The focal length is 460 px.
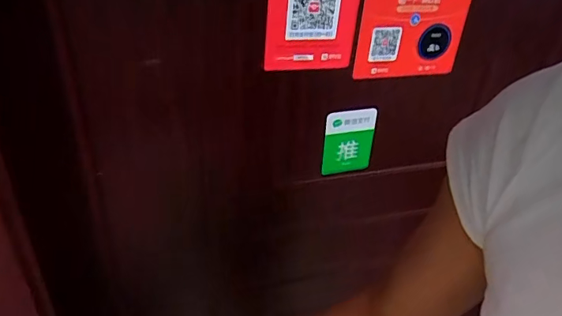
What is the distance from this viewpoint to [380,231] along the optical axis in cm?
84.6

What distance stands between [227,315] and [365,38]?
56.6 centimetres

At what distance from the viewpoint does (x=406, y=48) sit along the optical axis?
640mm

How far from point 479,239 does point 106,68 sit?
0.470 meters

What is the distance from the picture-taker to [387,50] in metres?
0.635

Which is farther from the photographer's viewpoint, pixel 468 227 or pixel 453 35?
pixel 453 35

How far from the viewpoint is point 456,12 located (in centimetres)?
63.6

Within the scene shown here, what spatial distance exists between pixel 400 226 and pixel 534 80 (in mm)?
606

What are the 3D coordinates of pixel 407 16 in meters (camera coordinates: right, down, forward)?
(0.168, -0.187, 0.615)

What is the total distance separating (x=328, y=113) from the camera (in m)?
0.666

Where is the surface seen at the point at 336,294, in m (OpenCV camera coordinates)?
(0.108, 0.265, 0.904)

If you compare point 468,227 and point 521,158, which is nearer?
point 521,158

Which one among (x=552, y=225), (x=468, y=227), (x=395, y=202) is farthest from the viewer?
(x=395, y=202)

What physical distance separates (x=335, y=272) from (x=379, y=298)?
0.447m

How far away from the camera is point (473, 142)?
317 mm

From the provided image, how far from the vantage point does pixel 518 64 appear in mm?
760

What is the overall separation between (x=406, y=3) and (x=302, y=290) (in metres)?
0.546

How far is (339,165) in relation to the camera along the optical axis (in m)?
0.731

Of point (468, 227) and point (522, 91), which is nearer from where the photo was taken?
point (522, 91)

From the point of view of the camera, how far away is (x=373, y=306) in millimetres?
437

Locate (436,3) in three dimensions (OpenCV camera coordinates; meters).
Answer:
(0.207, -0.205, 0.616)

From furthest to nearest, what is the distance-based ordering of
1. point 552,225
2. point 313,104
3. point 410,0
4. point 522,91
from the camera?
point 313,104
point 410,0
point 522,91
point 552,225

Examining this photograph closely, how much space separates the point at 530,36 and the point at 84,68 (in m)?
0.663
